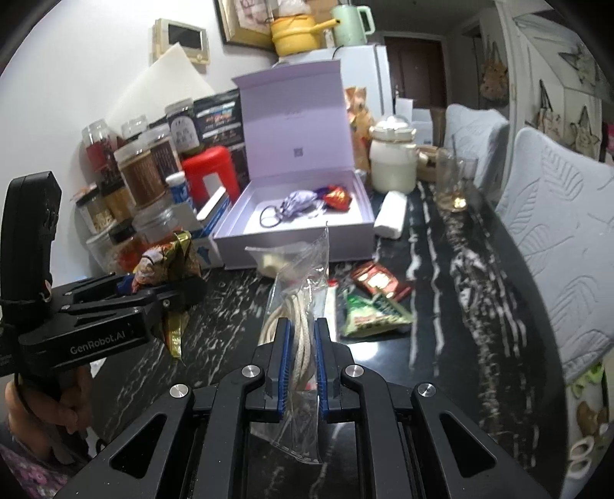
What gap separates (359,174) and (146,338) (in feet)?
1.527

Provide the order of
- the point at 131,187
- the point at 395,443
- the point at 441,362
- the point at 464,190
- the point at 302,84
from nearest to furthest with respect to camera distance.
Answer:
the point at 395,443
the point at 441,362
the point at 131,187
the point at 464,190
the point at 302,84

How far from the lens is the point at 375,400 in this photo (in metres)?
0.061

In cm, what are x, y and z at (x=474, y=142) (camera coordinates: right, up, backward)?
(54.0, 37.6, -52.3)

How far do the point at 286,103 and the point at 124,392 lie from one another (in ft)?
1.877

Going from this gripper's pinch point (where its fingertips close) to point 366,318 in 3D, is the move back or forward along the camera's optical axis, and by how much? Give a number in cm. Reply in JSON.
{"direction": "forward", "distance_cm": 9.5}

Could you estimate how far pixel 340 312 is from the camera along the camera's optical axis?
261 millimetres

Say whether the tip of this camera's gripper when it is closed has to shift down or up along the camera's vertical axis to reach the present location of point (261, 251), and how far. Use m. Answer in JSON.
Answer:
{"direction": "up", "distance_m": 0.050}

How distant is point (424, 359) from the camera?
196 millimetres

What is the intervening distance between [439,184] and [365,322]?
32.8 centimetres

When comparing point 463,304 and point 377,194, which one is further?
point 377,194

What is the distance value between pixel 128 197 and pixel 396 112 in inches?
39.88

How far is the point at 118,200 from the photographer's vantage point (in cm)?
34.6

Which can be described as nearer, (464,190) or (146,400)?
(146,400)

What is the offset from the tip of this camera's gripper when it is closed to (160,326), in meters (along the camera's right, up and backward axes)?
(-0.096, -0.006, -0.005)

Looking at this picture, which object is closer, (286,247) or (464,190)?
(286,247)

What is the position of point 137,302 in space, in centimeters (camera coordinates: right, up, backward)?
(-9.1, -2.2, -10.6)

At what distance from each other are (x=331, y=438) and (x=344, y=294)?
0.545ft

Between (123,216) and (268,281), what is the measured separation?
329mm

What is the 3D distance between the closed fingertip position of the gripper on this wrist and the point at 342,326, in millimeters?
127

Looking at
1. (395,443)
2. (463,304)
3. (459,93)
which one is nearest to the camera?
(395,443)

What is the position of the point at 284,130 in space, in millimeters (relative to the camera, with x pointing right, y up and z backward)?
(-36, 273, -436)

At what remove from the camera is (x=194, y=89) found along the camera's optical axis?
498mm

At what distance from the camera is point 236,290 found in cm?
31.3

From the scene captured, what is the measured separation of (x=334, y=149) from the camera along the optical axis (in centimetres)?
43.9

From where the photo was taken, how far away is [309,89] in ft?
1.304

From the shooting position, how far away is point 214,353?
239mm
